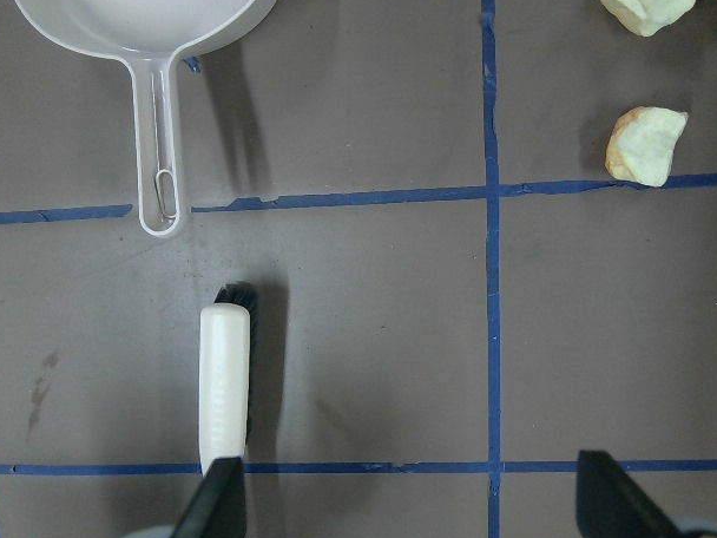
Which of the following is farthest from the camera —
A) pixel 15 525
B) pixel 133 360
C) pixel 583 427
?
pixel 15 525

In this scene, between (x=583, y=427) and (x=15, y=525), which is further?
(x=15, y=525)

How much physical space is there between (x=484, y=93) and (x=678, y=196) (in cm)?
17.2

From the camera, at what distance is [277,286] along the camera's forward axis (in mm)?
468

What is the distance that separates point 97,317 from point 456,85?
1.200ft

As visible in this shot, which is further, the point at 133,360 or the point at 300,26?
the point at 133,360

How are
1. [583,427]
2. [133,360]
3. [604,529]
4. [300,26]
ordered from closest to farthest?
[604,529]
[300,26]
[583,427]
[133,360]

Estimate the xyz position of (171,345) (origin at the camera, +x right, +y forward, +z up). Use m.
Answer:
(-0.165, 0.487, -0.067)

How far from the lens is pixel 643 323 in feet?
1.45

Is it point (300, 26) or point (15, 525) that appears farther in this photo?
point (15, 525)

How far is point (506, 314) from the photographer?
1.486ft

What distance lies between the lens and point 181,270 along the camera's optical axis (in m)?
0.47

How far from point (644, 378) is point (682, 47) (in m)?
0.26

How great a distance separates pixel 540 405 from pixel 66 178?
1.468 feet

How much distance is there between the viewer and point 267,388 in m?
0.48

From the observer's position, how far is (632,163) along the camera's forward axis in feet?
1.30

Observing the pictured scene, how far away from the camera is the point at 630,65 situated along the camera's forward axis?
16.19 inches

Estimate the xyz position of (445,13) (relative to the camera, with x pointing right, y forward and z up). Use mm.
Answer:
(66, 419, 195)

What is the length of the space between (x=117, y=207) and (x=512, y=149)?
13.07 inches

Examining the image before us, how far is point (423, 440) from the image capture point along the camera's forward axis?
479 mm

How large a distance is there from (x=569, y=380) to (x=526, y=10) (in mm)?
297

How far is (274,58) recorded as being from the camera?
1.436 ft

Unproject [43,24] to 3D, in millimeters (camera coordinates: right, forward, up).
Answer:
(-225, 392, 175)
